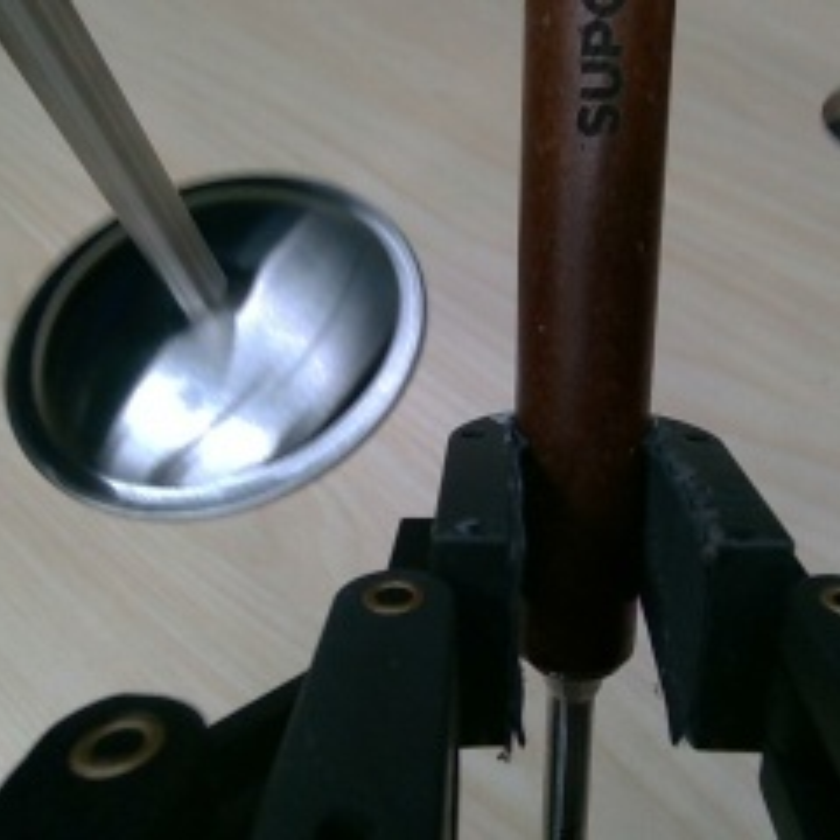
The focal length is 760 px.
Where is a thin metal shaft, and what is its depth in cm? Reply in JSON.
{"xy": [572, 691], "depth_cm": 10.1}
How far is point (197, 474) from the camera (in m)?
0.244
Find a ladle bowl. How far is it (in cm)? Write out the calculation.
Pixel: (166, 446)
Endpoints: (17, 439), (413, 261)
Size in the image = √((413 - 17)² + (439 - 261)²) = 434 px
True size ≈ 14.7 cm
Depth = focal length × true size / size in the image = 760 × 14.7 / 434 = 25.7 cm
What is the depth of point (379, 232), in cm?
28.4
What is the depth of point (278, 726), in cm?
6.6
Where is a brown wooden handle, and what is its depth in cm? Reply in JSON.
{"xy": [600, 43], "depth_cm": 8.1}
